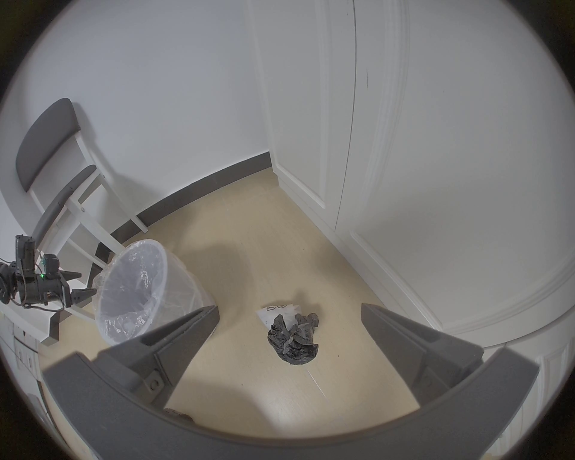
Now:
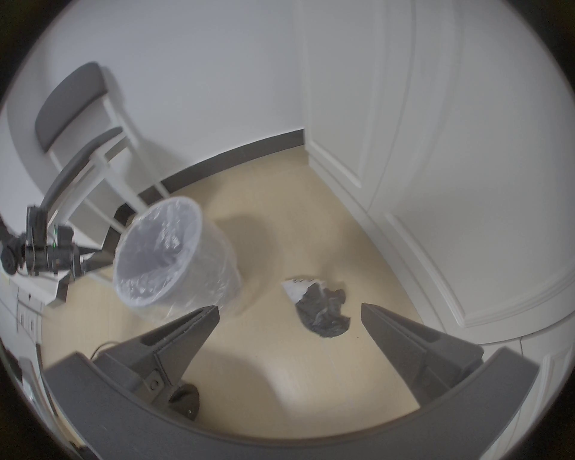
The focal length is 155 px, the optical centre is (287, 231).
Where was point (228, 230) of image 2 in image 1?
[204, 261]
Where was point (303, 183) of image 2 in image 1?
[274, 206]
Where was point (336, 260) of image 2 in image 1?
[309, 282]
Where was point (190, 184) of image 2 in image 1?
[167, 215]
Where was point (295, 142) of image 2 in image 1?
[263, 164]
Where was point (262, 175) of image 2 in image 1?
[234, 201]
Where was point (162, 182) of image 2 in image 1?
[138, 216]
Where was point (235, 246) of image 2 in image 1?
[211, 278]
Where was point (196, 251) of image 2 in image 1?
[163, 295]
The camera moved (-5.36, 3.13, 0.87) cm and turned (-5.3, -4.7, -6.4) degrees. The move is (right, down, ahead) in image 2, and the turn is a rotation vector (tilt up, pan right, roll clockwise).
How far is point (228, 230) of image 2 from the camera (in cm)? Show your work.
In image 1: (204, 261)
Lens distortion: too large to triangulate
Depth ~ 53.0 cm
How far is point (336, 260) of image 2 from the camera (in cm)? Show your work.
In image 1: (309, 282)
Lens distortion: small
Corrected for the turn = (309, 282) rotated by (5.3, 4.7, 6.4) degrees = (316, 270)
Shift in x = 316 - 336 = -20 px
Pixels from centre = 316 - 287 = 29 px
Depth = (focal length * move right - pixels from centre * move ahead) / shift = (155 * (-5.36) - 29 * 0.87) / (-20) = (-830.8 - 25.23) / (-20) = -856.03 / (-20) = 42.8 cm
